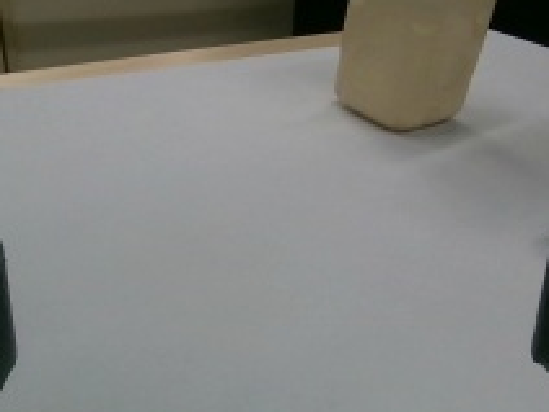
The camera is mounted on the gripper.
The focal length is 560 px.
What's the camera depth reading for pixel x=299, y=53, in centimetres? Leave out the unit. 57.3
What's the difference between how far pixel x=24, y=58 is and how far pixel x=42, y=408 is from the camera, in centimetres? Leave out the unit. 128.0
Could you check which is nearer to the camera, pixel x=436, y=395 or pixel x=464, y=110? pixel x=436, y=395
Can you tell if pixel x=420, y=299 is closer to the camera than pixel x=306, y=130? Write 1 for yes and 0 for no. 1
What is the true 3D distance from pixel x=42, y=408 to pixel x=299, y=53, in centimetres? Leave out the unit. 45.8
